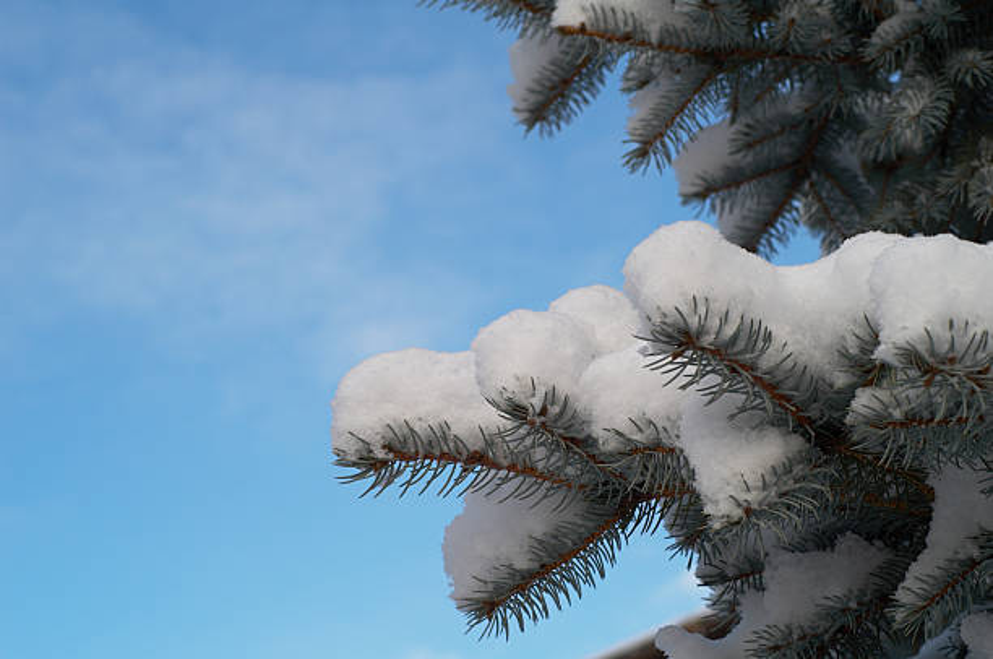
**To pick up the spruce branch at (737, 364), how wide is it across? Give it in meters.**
0.053

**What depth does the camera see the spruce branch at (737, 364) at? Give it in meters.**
0.789

